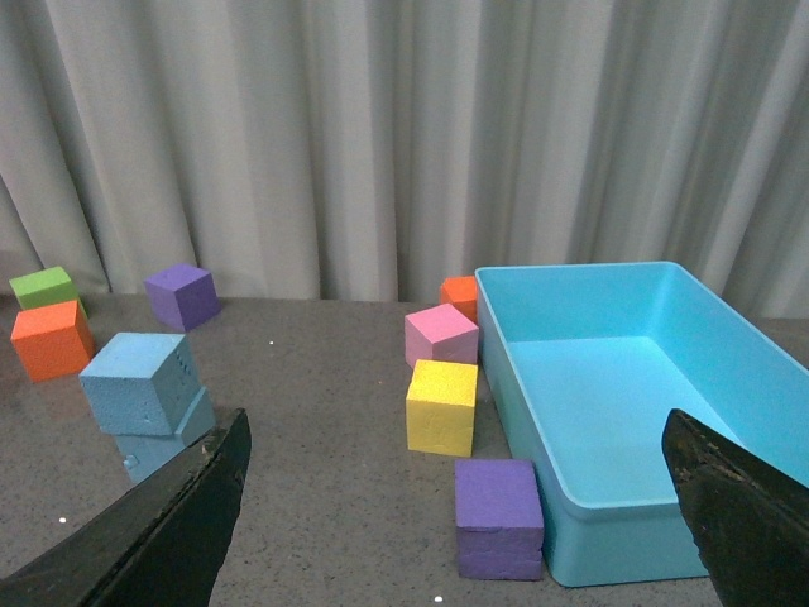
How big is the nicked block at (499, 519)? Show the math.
Real span ~ 8.0 cm
Endpoints: (499, 460), (499, 578)
Apparent span = 578 - 460 = 118 px
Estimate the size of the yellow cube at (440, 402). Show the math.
Real span ~ 8.2 cm
Endpoints: (436, 452), (444, 362)
Apparent span = sqrt((444 - 436)**2 + (452 - 362)**2) = 90 px
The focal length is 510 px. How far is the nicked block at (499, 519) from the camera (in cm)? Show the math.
Depth = focal length * real span / apparent span = 510 * 8.0 / 118 = 34.6 cm
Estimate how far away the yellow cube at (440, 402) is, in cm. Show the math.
Depth = focal length * real span / apparent span = 510 * 8.2 / 90 = 46.5 cm
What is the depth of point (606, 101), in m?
0.59
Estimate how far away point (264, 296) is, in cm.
72.1
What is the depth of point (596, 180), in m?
0.65
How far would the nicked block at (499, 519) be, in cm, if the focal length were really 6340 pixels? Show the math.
Depth = focal length * real span / apparent span = 6340 * 8.0 / 118 = 429.8 cm
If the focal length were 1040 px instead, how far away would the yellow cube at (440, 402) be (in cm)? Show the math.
Depth = focal length * real span / apparent span = 1040 * 8.2 / 90 = 94.8 cm
